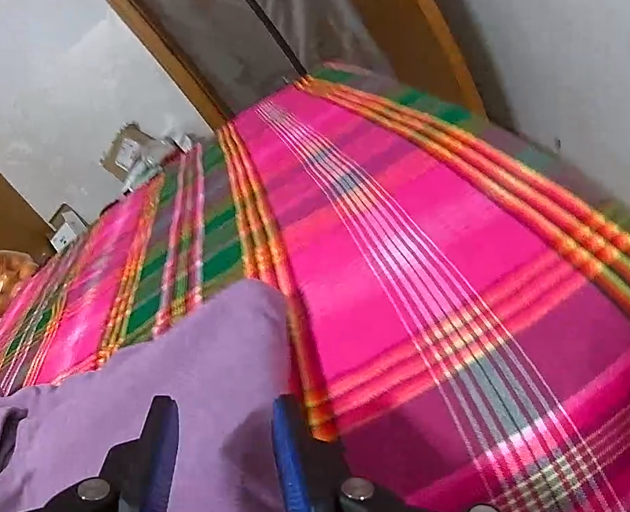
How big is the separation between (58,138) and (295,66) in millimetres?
1145

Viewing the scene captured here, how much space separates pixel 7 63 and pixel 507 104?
2009 mm

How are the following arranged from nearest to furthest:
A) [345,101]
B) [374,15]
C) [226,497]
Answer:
1. [226,497]
2. [345,101]
3. [374,15]

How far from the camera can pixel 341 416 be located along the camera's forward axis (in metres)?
0.154

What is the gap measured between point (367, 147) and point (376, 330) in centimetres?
18.8

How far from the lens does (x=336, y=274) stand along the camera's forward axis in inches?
8.90

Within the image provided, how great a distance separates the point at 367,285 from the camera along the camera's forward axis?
0.206 meters

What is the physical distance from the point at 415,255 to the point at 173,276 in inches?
8.38

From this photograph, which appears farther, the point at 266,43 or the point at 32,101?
the point at 266,43

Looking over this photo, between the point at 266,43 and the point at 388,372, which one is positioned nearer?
the point at 388,372

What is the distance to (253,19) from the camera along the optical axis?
1.739 meters

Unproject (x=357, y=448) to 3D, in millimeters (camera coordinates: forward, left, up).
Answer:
(139, -17, -67)

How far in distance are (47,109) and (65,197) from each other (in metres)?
0.443

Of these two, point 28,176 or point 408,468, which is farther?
point 28,176

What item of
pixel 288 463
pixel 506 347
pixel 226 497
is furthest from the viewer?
pixel 506 347

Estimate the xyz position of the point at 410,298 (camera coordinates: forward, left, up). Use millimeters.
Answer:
(185, -43, -18)

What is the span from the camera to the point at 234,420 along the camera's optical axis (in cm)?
14.6

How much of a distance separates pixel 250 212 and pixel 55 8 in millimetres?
1715

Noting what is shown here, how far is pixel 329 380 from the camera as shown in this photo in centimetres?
17.2

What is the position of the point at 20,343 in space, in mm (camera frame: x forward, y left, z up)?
(455, 385, -111)

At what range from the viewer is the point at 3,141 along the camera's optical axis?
61.15 inches

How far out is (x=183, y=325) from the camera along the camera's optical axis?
0.677ft

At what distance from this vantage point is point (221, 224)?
36.5cm
